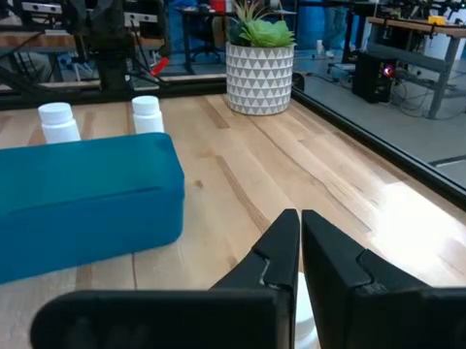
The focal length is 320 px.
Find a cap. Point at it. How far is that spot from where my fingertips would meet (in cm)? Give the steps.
Where the fingertips would meet: pixel (307, 225), depth ≈ 10.9 cm
Cap: pixel (145, 103), depth ≈ 44.6 cm
Ahead = object depth - fingertip depth = 44.6 - 10.9 = 33.7 cm
Right of the fingertips ≈ -19.7 cm
Down from the fingertips ≈ -11.6 cm
Distance = √(ahead² + right² + down²) = √(33.7² + (-19.7)² + (-11.6)²) = 40.7 cm
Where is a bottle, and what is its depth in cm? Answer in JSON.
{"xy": [60, 130], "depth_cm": 41.1}
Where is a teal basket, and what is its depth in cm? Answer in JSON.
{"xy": [76, 203], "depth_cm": 24.0}
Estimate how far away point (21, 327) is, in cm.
22.1
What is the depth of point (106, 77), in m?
0.64
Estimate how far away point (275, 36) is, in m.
0.57
